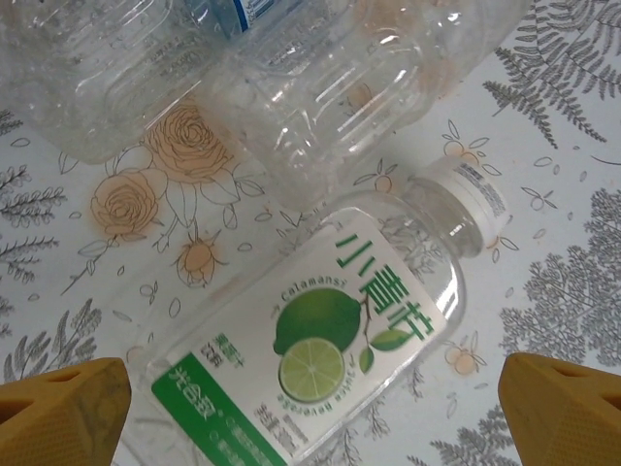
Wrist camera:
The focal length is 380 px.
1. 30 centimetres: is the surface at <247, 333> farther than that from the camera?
No.
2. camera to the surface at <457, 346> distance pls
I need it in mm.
It's 182 millimetres away.
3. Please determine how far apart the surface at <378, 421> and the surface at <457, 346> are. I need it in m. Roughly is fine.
Roughly 0.05 metres.
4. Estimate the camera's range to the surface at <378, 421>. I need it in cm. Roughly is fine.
18 centimetres.
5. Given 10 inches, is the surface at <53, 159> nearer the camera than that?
Yes.
